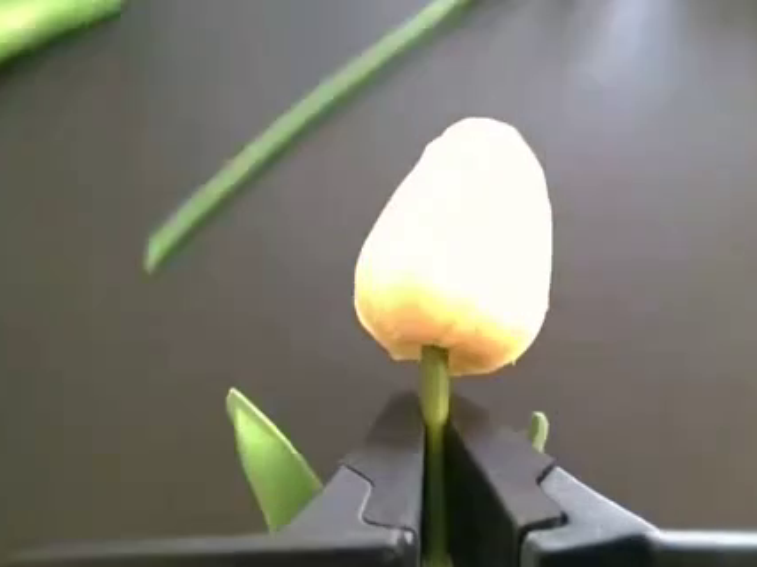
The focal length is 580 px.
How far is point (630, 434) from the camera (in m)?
0.196
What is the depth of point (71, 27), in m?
0.279
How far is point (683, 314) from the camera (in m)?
0.213
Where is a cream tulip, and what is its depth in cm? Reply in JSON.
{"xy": [456, 240], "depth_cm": 9.0}
